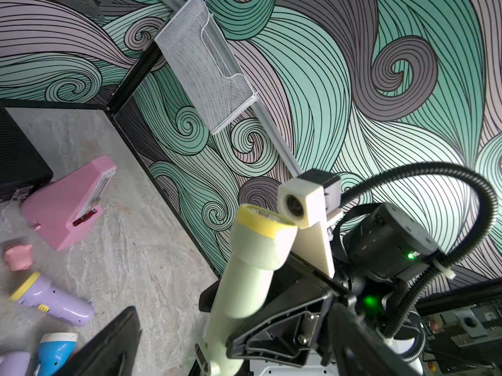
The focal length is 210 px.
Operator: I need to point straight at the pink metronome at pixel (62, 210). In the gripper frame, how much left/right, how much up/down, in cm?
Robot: left: 30.4 cm / down: 11.0 cm
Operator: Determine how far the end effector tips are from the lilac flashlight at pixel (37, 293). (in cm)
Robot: 41.5 cm
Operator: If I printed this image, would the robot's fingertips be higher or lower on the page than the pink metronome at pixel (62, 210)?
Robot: lower
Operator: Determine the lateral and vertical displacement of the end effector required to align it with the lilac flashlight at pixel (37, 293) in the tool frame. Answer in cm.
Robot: left: 31.8 cm / down: 20.3 cm
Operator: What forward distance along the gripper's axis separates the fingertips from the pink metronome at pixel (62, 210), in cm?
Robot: 26.0 cm
